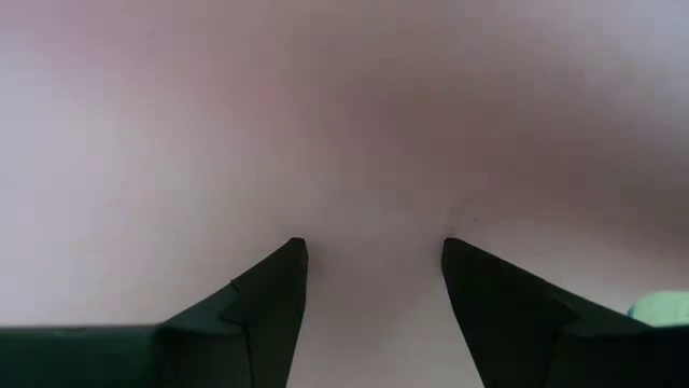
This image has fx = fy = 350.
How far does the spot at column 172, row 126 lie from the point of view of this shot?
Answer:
4.1 inches or so.
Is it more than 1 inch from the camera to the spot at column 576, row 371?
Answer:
Yes.
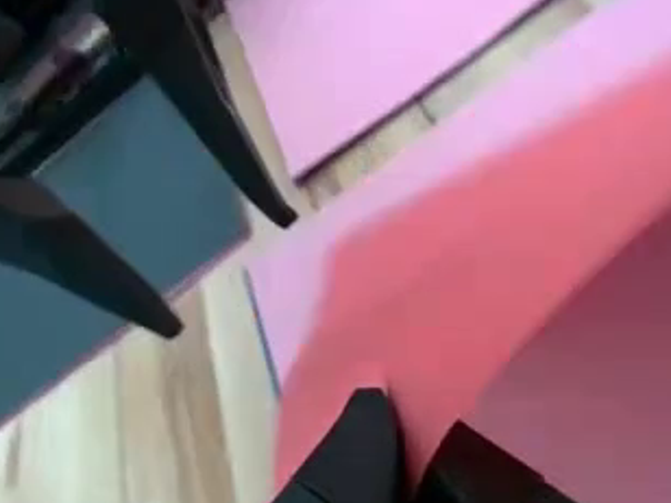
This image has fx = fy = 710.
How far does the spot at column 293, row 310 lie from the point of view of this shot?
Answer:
12.2 inches or so.
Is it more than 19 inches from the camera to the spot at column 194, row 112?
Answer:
No.
